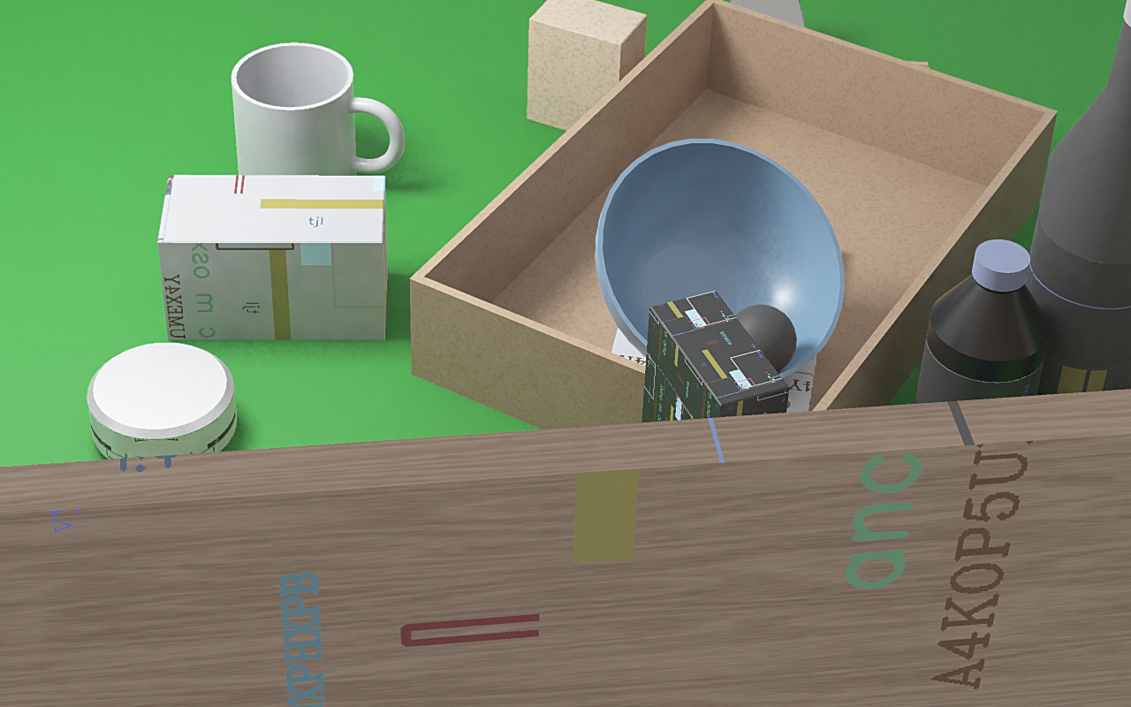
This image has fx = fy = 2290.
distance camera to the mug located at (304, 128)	1.5 metres
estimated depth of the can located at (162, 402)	1.3 metres
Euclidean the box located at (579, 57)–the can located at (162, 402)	0.4 metres
